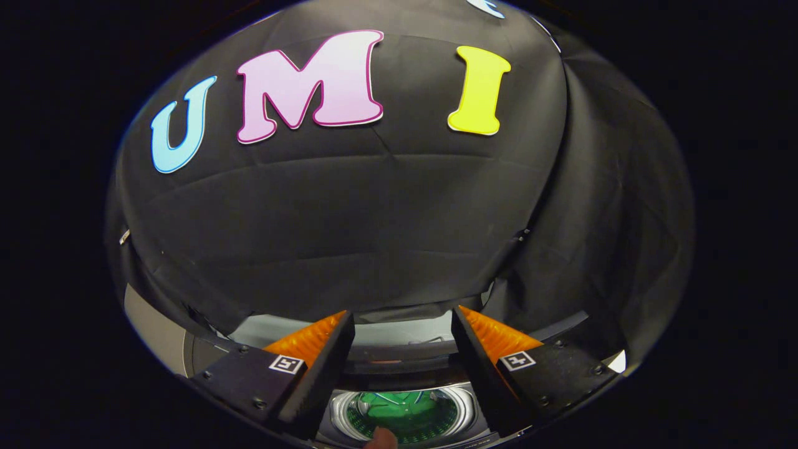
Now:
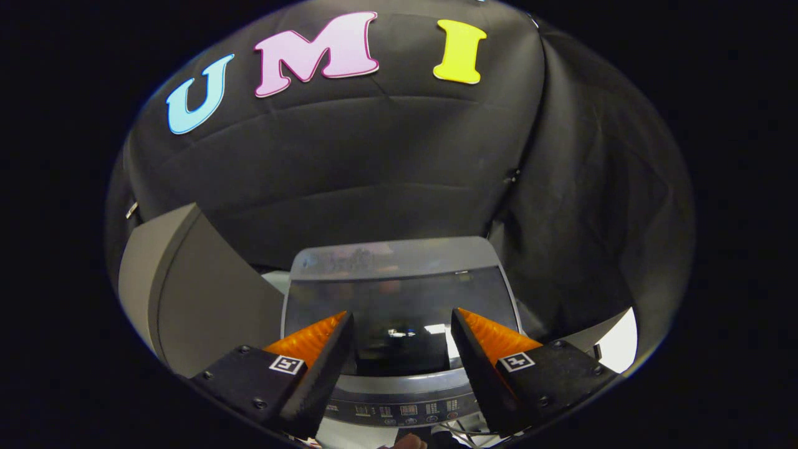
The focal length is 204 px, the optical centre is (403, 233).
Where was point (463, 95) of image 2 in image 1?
[478, 150]
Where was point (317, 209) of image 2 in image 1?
[312, 273]
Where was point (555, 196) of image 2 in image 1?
[564, 258]
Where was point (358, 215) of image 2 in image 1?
[357, 280]
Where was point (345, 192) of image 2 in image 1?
[342, 258]
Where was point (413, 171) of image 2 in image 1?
[417, 238]
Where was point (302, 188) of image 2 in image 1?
[295, 251]
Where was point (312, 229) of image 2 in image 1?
[308, 290]
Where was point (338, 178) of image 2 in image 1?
[334, 245]
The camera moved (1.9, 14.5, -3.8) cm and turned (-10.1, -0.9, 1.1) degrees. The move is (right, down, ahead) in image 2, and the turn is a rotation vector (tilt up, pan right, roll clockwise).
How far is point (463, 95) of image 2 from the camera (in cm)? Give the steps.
Same point in image 1: (478, 150)
Lens distortion: too large to triangulate
Estimated depth ~ 45.7 cm
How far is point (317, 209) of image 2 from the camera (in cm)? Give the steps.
Same point in image 1: (312, 273)
Lens distortion: too large to triangulate
Estimated depth ~ 69.2 cm
